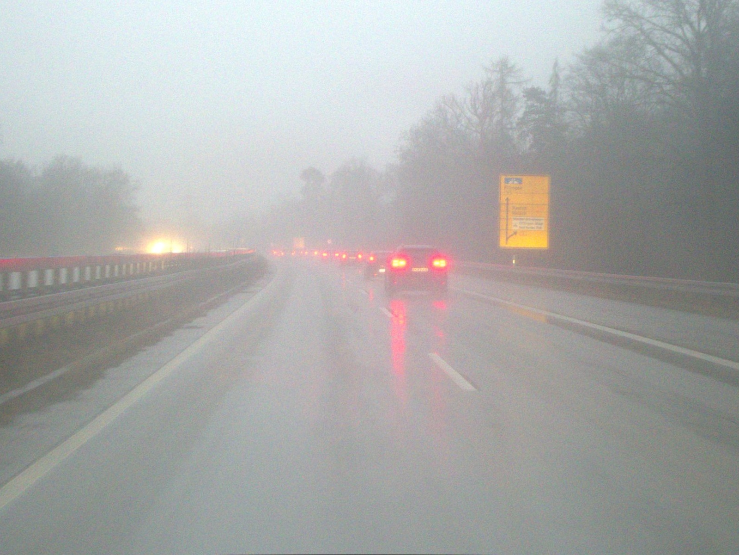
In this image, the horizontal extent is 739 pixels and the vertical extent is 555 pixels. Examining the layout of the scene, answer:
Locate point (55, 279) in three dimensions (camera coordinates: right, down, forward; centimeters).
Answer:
(-467, 3, 2346)

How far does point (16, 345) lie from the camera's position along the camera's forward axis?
20.8 metres

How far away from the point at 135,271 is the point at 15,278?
40.0ft

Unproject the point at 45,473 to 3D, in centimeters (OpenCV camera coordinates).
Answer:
(-215, 129, 1051)

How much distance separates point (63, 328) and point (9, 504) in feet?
48.3

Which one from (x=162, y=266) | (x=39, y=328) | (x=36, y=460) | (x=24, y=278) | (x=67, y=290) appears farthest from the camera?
(x=162, y=266)

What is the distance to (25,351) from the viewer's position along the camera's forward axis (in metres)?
19.7

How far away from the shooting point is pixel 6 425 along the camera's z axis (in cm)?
1353

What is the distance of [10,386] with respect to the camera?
15.6 meters

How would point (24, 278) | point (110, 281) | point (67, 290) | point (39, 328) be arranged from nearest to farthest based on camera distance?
point (24, 278)
point (39, 328)
point (67, 290)
point (110, 281)

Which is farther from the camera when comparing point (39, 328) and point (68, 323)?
point (68, 323)

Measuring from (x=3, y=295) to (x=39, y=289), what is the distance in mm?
2765

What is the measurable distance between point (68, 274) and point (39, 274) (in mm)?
2645

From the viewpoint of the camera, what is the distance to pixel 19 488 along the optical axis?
9.68 meters

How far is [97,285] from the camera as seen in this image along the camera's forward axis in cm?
2742

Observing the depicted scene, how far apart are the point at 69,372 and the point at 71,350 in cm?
310

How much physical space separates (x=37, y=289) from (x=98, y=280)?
532cm

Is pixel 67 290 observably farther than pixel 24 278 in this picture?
Yes

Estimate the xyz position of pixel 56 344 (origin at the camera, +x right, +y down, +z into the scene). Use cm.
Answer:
(-404, 86, 2034)

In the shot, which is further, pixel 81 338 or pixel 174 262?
pixel 174 262

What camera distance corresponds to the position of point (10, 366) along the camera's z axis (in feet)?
57.9

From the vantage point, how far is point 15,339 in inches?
819

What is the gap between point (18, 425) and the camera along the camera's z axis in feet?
44.4
